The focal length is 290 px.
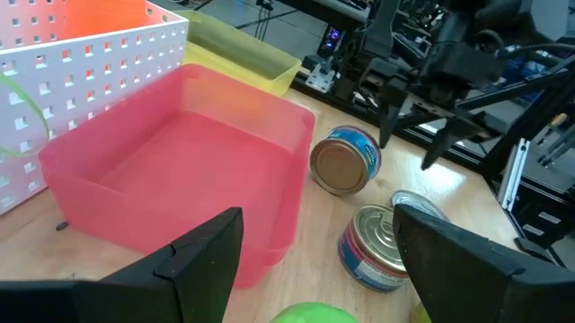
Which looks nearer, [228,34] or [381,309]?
[381,309]

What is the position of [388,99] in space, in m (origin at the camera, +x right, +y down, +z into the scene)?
(0.119, -0.080, 0.352)

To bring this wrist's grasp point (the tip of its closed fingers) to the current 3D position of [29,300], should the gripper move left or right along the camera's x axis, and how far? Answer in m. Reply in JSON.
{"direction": "left", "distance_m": 0.042}

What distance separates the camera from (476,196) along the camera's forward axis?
1.766 feet

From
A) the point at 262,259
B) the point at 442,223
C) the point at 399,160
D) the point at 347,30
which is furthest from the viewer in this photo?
the point at 347,30

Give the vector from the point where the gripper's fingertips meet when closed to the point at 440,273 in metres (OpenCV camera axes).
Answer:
(0.030, 0.010, -0.032)

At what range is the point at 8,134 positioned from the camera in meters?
0.195

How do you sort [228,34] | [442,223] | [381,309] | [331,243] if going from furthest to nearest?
[228,34]
[331,243]
[381,309]
[442,223]

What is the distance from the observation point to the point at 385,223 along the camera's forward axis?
30.7 cm

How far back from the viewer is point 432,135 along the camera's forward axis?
0.655 m

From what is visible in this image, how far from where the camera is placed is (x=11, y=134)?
19.6 cm

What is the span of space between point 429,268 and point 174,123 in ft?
1.220

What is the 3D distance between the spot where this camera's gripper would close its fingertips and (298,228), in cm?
21.4

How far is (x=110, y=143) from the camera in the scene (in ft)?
0.908

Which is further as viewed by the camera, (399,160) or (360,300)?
(399,160)

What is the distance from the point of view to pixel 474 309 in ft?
0.213

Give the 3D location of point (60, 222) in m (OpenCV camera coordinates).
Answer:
(-0.184, 0.046, 0.231)

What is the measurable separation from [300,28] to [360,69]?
3155 millimetres

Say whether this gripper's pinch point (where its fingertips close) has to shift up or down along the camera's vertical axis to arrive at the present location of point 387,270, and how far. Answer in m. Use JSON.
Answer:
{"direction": "down", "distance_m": 0.077}

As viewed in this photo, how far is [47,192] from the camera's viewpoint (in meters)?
0.247

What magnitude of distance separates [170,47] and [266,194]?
203 millimetres

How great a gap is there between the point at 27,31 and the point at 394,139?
593 millimetres

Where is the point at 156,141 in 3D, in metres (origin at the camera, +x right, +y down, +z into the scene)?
(-0.159, -0.028, 0.347)

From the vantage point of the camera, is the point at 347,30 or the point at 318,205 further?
the point at 347,30

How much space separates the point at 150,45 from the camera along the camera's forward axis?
29.7cm

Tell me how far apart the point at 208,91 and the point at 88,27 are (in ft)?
0.507

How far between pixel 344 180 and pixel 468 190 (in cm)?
31.8
